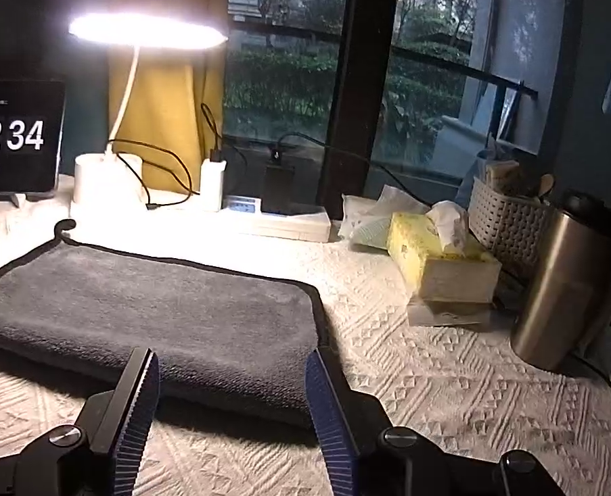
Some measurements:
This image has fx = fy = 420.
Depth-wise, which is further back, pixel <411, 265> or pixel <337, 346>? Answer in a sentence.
Comparing how far pixel <411, 265> and pixel <337, 346> are from the camera, the farther is pixel <411, 265>.
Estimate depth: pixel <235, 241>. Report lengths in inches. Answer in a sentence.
In this image, the depth of pixel <235, 241> is roughly 20.0 inches.
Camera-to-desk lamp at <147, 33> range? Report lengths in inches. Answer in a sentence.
Seen from the camera, the desk lamp at <147, 33> lies at a depth of 13.6 inches.
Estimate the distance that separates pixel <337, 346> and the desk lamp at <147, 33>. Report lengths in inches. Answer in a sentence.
The distance from pixel <337, 346> to the desk lamp at <147, 33> is 13.5 inches.
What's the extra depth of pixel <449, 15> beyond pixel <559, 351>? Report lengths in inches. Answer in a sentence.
Relative to the camera, pixel <449, 15> is deeper than pixel <559, 351> by 83.5 inches.
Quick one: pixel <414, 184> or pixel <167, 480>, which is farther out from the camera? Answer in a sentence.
Between pixel <167, 480> and pixel <414, 184>, the object deeper in the scene is pixel <414, 184>.
